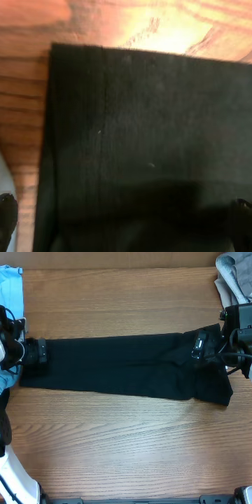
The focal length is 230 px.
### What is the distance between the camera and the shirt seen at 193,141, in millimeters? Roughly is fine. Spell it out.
One hundred sixteen millimetres

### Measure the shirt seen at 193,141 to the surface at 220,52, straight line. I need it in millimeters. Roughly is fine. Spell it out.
Forty-six millimetres

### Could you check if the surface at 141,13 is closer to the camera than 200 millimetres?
Yes

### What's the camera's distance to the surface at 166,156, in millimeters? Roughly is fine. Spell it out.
One hundred fifteen millimetres

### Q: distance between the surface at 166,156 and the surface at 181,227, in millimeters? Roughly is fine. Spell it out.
Forty-one millimetres

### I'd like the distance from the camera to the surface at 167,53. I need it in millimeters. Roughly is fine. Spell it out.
One hundred six millimetres

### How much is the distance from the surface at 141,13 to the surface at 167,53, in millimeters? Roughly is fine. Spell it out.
Twenty-one millimetres

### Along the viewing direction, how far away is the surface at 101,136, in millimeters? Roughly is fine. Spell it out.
One hundred seven millimetres

